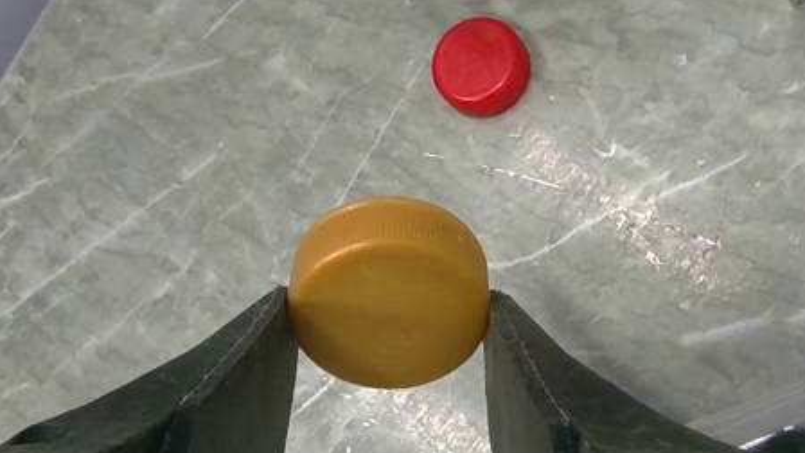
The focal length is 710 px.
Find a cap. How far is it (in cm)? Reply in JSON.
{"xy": [390, 272], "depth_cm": 13.4}
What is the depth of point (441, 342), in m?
0.142
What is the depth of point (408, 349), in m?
0.143
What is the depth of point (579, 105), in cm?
22.7
